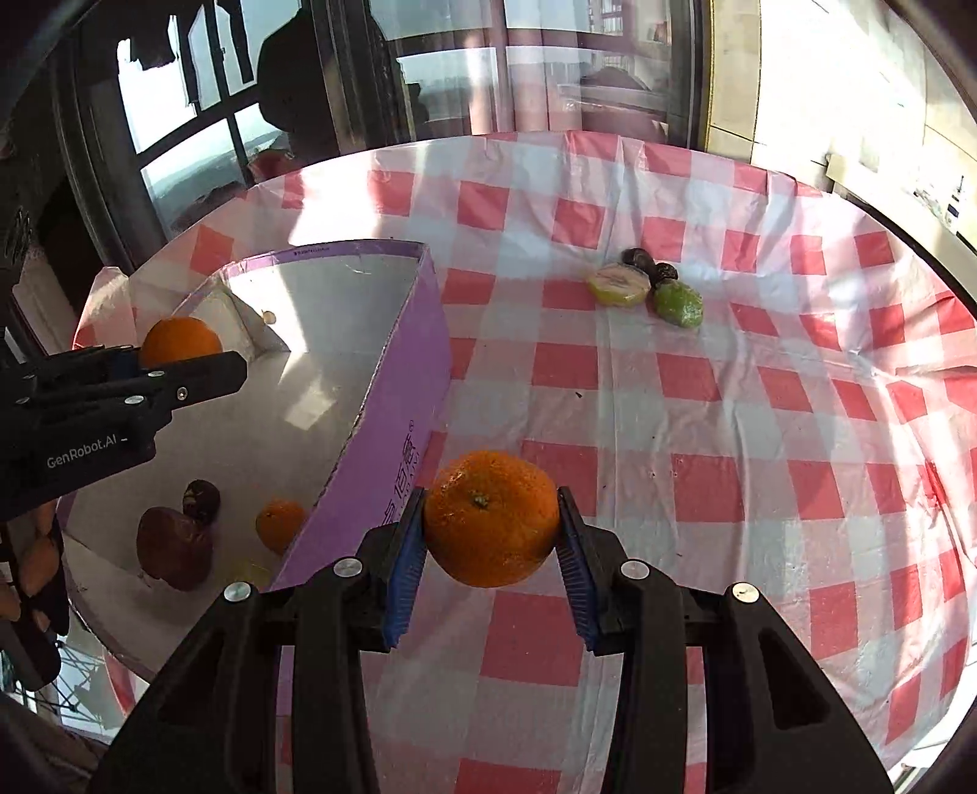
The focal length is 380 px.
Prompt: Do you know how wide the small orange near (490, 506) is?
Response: around 3.8 centimeters

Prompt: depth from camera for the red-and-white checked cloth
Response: around 24.8 centimeters

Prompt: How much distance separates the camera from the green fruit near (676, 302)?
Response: around 34.0 centimeters

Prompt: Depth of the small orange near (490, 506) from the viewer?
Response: around 9.7 centimeters

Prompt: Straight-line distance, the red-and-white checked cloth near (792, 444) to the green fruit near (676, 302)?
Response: around 18.2 centimeters

